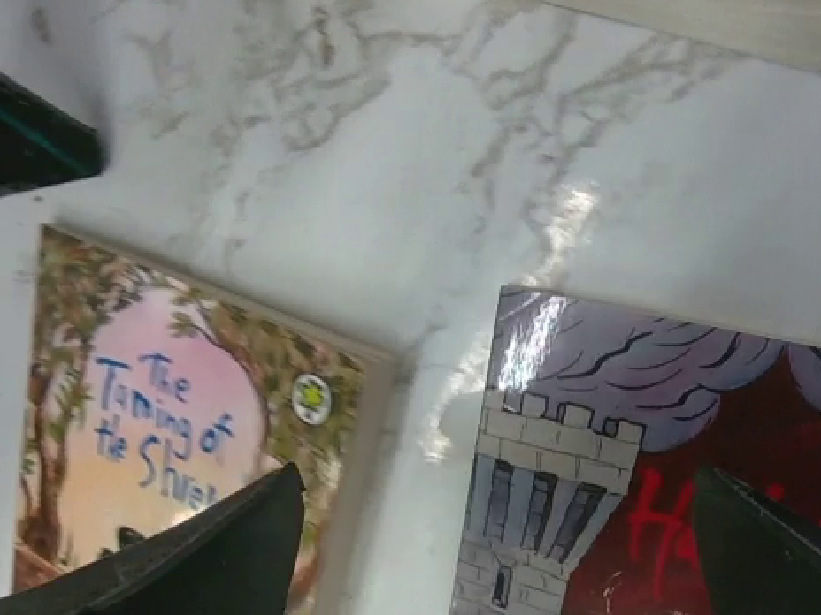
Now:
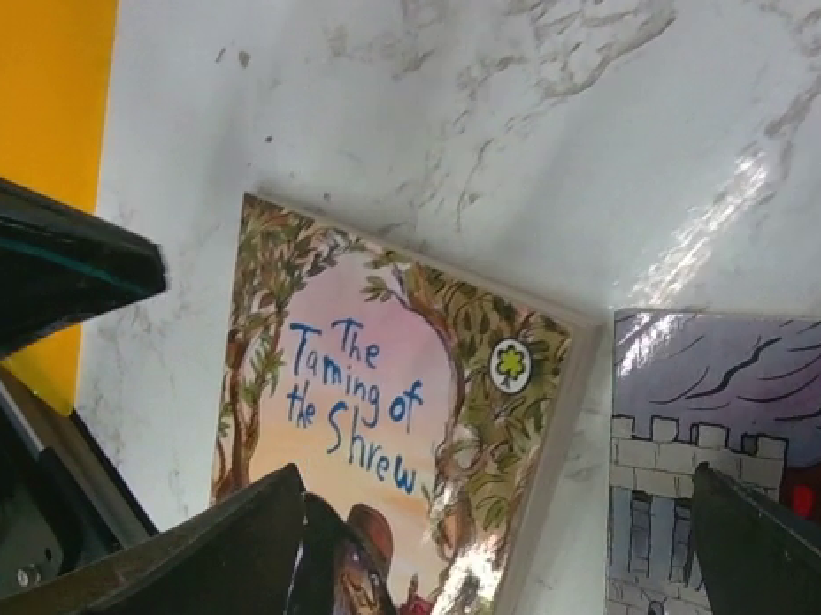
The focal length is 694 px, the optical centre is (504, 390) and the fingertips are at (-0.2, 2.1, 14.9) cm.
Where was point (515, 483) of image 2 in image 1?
[322, 508]
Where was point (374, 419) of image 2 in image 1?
[186, 452]
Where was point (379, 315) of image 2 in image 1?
[186, 350]
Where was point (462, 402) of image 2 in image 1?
[269, 433]
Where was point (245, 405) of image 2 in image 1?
[51, 441]
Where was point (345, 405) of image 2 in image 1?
[157, 439]
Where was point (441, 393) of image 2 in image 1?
[249, 425]
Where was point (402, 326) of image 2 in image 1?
[209, 360]
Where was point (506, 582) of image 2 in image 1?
[319, 599]
